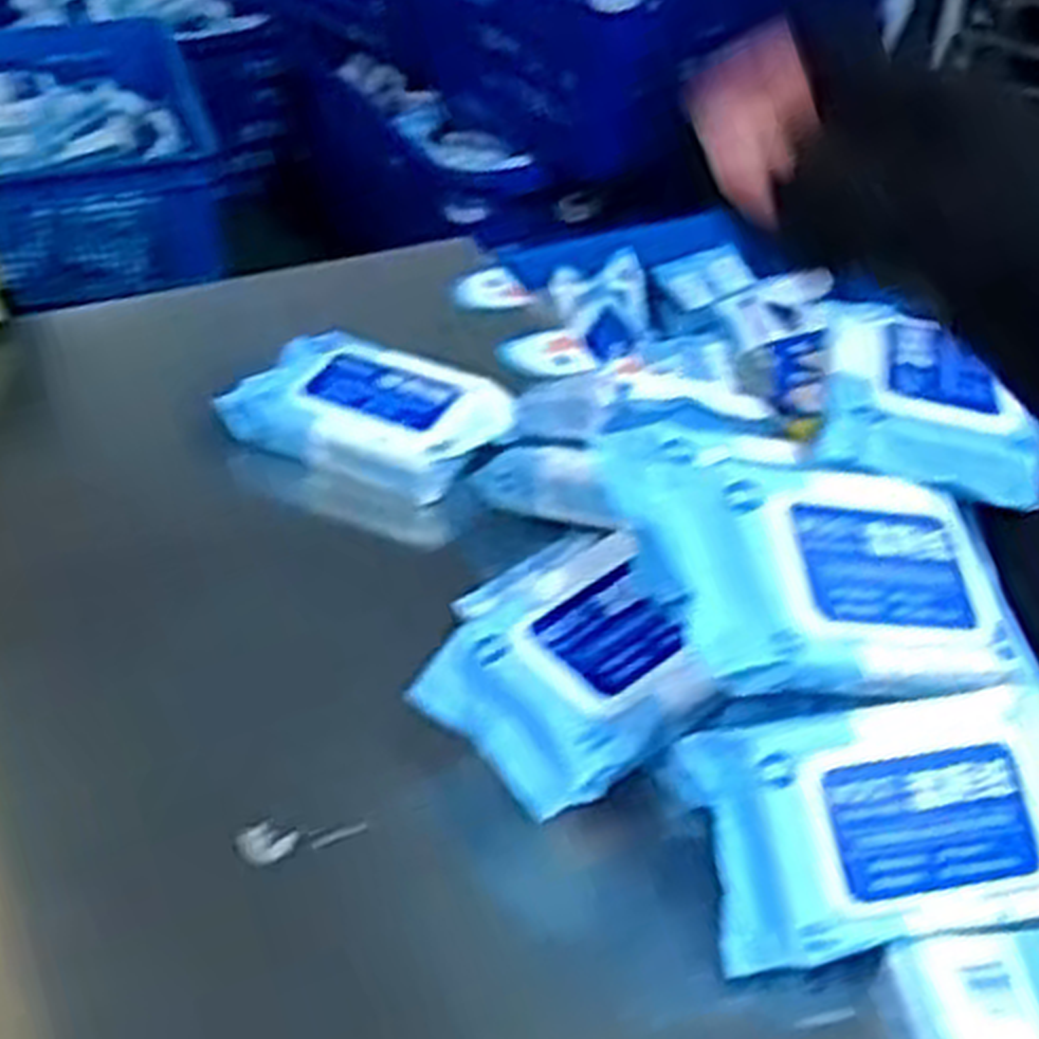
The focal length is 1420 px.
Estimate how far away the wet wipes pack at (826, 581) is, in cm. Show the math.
Edge pixels: (621, 498), (1033, 668)
Real size: about 19.8 cm
Size in pixels = sqrt((1033 - 621)^2 + (668 - 498)^2) = 446 px
Distance = focal length * real size / size in pixels = 1420 * 19.8 / 446 = 63.0 cm
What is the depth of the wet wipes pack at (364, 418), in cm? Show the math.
Edge pixels: (214, 404), (514, 420)
Real size: about 18.9 cm
Size in pixels = sqrt((514 - 214)^2 + (420 - 404)^2) = 300 px
Distance = focal length * real size / size in pixels = 1420 * 18.9 / 300 = 89.5 cm
